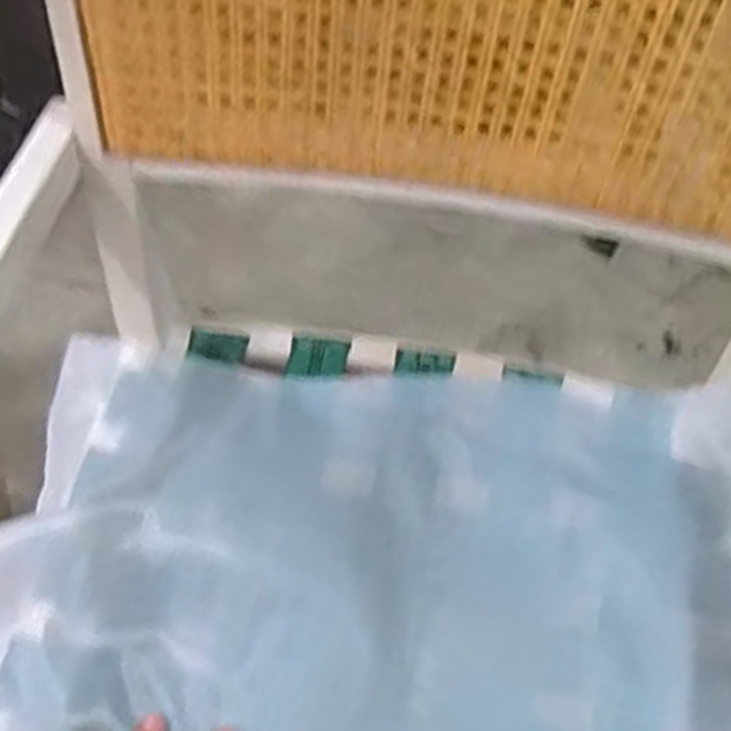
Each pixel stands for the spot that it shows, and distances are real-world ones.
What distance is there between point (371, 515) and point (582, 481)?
16.2 cm

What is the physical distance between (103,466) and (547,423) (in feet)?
1.107

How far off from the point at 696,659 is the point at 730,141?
1.097 ft

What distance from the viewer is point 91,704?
0.589 meters

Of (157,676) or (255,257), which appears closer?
(157,676)

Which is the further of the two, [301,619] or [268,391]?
[268,391]

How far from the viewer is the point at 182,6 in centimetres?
53.0

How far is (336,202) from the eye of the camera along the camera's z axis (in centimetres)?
134.8

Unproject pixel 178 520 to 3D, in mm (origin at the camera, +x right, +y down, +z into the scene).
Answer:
(-130, 108, 633)

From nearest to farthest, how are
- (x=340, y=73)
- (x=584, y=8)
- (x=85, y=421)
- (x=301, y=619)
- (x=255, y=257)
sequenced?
1. (x=584, y=8)
2. (x=340, y=73)
3. (x=301, y=619)
4. (x=85, y=421)
5. (x=255, y=257)

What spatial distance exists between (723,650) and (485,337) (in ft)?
2.312

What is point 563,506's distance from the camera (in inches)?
26.65

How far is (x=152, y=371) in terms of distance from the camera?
0.722 m

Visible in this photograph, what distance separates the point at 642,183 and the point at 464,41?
0.445ft

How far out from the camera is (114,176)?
621mm

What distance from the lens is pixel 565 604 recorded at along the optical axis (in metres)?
0.635

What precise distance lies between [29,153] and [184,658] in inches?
13.37

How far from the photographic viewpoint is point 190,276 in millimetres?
1226

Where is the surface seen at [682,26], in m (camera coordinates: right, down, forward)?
(0.163, -0.172, 0.495)

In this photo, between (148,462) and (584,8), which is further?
(148,462)

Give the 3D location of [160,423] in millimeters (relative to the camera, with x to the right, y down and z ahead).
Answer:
(-154, 44, 693)

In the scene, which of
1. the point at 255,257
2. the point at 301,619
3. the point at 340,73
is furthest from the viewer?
the point at 255,257

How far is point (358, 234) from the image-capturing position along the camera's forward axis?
53.36 inches
